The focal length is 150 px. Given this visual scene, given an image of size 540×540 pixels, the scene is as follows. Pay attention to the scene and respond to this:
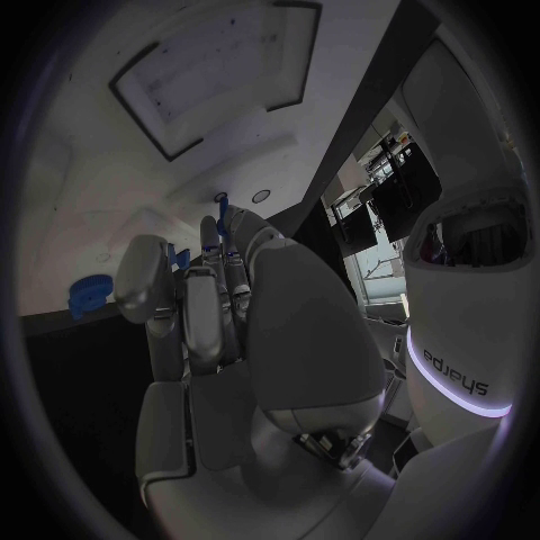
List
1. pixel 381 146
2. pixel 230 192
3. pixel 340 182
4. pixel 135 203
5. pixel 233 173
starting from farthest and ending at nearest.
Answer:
pixel 340 182
pixel 381 146
pixel 230 192
pixel 233 173
pixel 135 203

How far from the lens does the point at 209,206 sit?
132 millimetres

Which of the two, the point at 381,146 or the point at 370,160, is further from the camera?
the point at 370,160

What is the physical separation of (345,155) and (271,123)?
0.156m

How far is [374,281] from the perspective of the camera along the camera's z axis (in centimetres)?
320.9

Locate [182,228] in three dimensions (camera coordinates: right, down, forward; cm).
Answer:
(-8.5, -3.3, 14.1)

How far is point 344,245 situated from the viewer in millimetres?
1460

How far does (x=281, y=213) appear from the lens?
0.280 meters

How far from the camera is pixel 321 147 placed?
0.134 meters

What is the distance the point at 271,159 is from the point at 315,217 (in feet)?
4.400

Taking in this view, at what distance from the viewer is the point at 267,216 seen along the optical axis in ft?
0.818

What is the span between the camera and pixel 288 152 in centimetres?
11.2

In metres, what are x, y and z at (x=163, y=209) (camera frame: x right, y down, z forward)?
(-0.082, -0.038, 0.102)

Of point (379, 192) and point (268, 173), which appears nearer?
point (268, 173)

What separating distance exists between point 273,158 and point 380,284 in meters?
4.141

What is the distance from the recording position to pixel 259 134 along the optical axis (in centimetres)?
8.8

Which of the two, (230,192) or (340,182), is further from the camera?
(340,182)

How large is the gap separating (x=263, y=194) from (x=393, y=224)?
3.814 feet

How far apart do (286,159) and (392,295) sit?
4206mm

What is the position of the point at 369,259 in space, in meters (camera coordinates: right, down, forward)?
(2.457, -0.185, 3.086)

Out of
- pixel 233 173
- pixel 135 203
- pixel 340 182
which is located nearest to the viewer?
pixel 135 203

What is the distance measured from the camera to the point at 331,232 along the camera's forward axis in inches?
52.68
